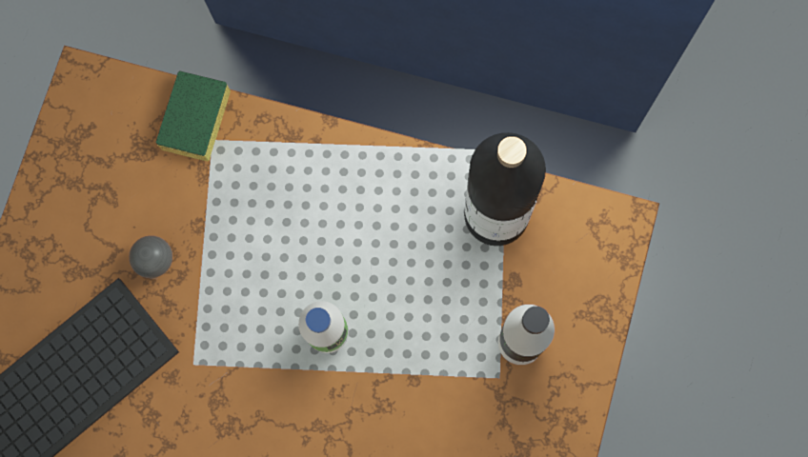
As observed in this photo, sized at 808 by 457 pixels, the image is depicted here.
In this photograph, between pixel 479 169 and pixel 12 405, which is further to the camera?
pixel 12 405

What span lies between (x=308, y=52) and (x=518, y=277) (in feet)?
3.122

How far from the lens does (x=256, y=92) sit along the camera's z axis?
2.253 m

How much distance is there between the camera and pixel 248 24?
2.236 meters

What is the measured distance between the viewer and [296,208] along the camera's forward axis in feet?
4.979

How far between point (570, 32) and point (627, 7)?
6.45 inches

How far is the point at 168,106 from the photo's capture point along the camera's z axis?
1.519 m

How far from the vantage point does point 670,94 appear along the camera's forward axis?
2.229 meters

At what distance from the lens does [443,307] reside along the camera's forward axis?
1484mm

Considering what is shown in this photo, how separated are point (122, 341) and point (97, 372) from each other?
51mm

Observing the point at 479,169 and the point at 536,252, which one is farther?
the point at 536,252

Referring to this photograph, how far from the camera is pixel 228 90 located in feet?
5.057

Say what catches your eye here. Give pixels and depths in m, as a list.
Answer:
- keyboard [79,373]: 1.462 m
- bottle [503,188]: 1.249 m

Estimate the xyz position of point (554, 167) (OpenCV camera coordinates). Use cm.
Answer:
(29.6, -12.1, 220.4)

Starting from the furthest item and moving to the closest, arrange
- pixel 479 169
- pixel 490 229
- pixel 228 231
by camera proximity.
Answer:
pixel 228 231 > pixel 490 229 > pixel 479 169

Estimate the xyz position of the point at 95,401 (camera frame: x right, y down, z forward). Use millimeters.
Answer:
(-402, 226, 1457)

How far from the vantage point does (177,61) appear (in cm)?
227.2

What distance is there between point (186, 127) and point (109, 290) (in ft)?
0.796
